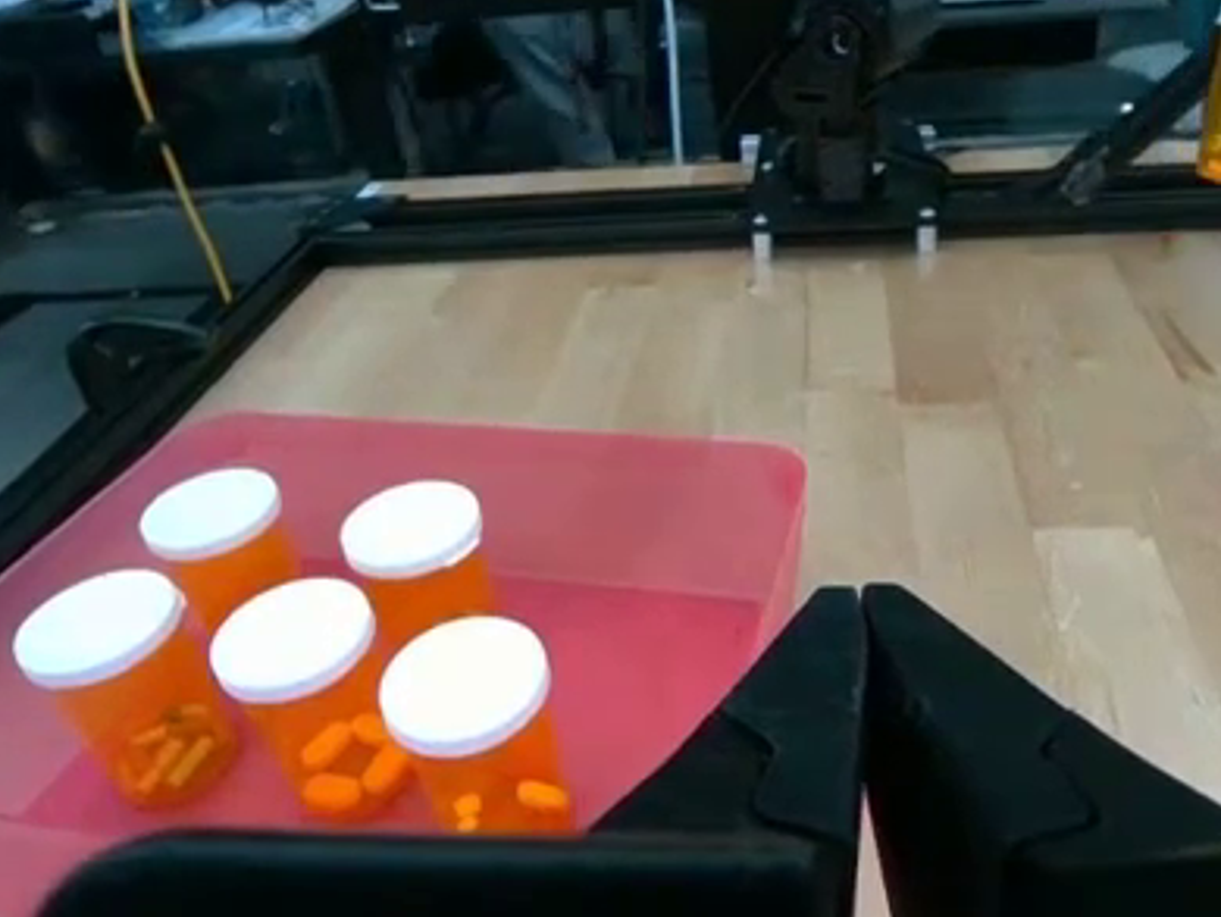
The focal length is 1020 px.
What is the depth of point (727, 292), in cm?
62.3
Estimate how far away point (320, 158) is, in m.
2.637
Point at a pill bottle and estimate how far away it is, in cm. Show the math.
Pixel: (101, 652)
Edge pixels: (66, 589), (218, 776)
Span in pixels = √((218 − 66)² + (776 − 589)²) = 241 px
True span ≈ 7.8 cm
Distance from the camera = focal length × true span ÷ span in pixels = 1020 × 7.8 ÷ 241 = 33.0 cm
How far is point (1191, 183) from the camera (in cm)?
66.3
